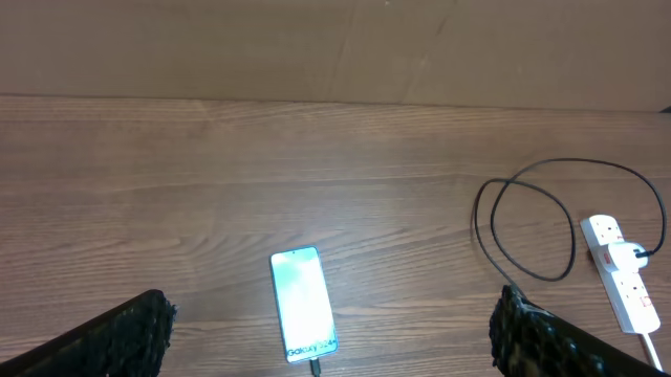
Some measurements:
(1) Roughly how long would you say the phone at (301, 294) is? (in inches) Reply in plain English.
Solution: Around 6.2 inches, longest side.
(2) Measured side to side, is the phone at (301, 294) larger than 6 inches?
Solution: Nope.
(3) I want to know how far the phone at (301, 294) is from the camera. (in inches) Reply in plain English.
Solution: Its depth is about 20.2 inches.
